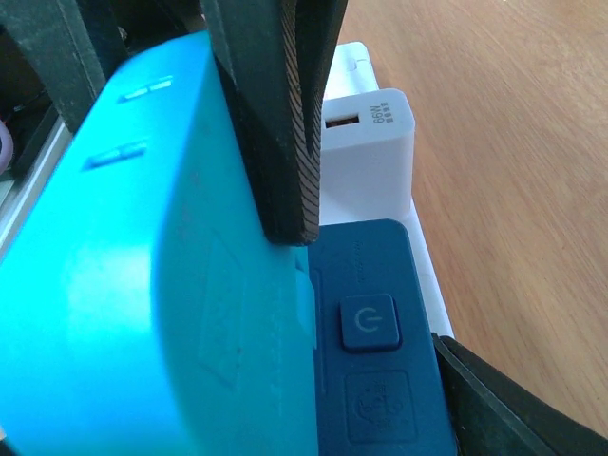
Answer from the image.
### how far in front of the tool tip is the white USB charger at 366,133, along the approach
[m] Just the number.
0.062

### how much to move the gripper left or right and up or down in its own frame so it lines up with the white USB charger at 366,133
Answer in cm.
right by 2.2 / up by 4.4

